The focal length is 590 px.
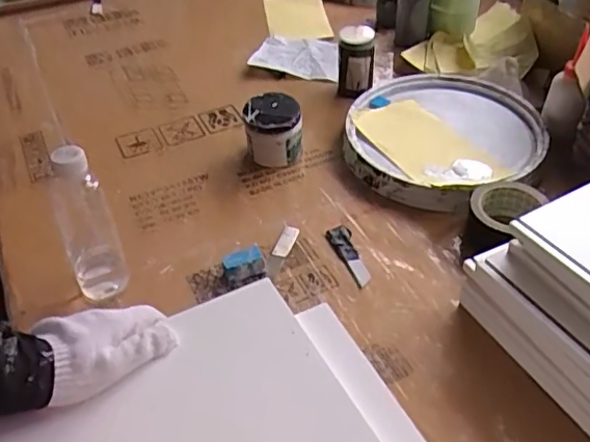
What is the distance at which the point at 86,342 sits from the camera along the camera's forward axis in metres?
0.475

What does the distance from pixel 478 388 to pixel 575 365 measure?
0.097 m

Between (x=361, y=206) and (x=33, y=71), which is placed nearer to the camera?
(x=361, y=206)

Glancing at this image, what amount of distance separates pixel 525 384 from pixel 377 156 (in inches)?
14.24

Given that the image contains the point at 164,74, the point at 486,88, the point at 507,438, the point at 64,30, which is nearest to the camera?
the point at 507,438

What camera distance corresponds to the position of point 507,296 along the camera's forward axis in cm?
58.3

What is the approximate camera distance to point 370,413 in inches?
18.35

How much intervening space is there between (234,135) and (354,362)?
0.491 meters

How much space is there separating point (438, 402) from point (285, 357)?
172 millimetres

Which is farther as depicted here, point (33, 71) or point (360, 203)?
point (33, 71)

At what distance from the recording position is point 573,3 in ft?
2.859

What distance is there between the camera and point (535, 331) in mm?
562

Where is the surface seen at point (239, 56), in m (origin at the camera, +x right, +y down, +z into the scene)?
(-0.114, -0.340, 1.229)

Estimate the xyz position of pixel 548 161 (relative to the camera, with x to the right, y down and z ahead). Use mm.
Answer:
(354, -83, 805)

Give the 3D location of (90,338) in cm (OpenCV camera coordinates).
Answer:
(-16.1, 9.3, 47.9)

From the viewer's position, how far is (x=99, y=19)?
45.96 inches

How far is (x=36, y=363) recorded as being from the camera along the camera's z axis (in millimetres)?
451

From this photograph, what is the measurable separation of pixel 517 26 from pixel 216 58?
0.634 m

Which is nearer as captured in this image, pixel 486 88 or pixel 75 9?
pixel 486 88

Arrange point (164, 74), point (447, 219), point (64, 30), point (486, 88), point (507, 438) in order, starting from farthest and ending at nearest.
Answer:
1. point (64, 30)
2. point (164, 74)
3. point (486, 88)
4. point (447, 219)
5. point (507, 438)

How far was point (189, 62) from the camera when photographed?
1.330m

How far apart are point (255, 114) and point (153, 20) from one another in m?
0.725

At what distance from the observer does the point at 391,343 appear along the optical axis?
24.45 inches
